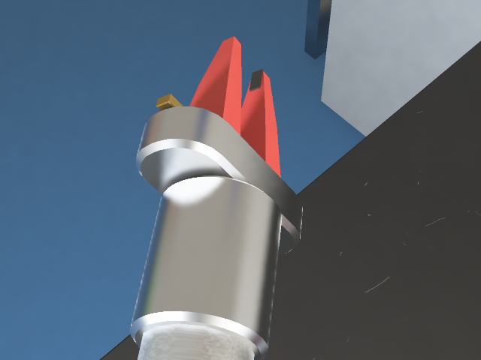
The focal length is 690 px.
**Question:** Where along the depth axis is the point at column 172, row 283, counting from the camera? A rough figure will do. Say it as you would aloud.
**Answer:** Thirty centimetres

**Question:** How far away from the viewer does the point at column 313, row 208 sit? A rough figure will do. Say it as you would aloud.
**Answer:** Sixty-eight centimetres

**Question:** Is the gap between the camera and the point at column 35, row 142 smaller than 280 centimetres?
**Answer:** Yes

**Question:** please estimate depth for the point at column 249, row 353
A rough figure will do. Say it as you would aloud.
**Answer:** Thirty-one centimetres

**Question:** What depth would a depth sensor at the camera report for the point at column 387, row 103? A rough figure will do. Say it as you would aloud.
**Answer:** One hundred fifty-three centimetres

